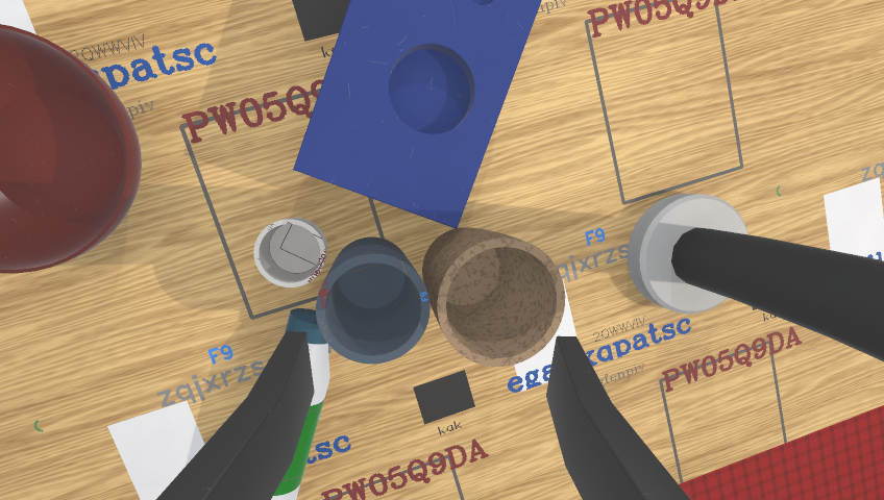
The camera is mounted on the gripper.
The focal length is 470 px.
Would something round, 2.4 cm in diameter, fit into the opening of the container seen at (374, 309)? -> Yes.
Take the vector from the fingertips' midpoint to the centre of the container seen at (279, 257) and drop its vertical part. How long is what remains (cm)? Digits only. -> 6.4
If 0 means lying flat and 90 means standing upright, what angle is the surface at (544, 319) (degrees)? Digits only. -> 90
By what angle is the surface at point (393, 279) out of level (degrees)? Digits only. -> 0
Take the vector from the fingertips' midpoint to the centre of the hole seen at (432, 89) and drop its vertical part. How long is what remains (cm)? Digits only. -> 10.4
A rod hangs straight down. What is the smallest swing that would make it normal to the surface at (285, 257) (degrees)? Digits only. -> 0
